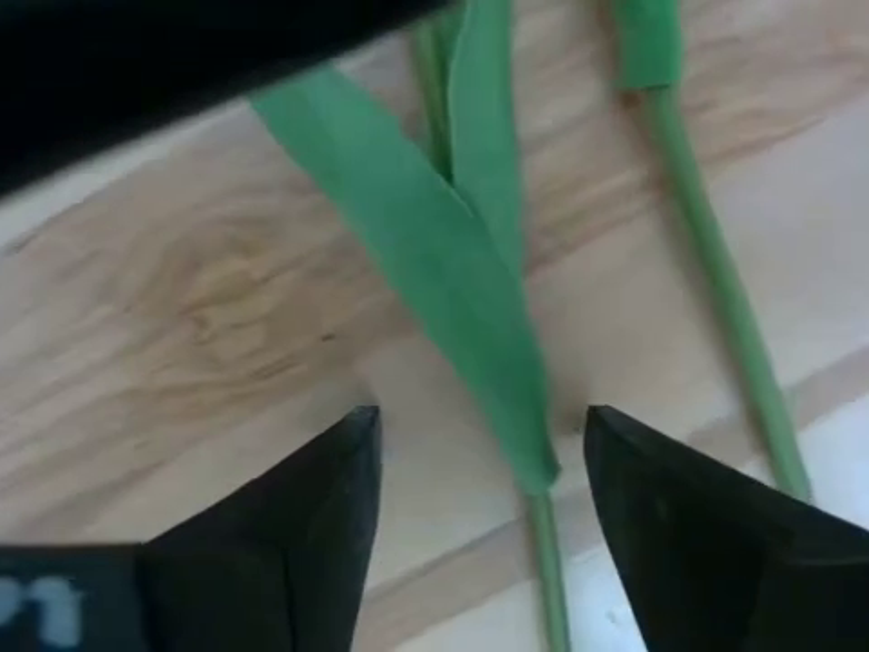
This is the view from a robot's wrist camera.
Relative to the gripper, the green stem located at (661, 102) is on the right.
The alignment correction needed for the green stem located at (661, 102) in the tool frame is 2.7 centimeters to the right and 5.8 centimeters up.
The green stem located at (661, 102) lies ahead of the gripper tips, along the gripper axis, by 0.7 centimeters.
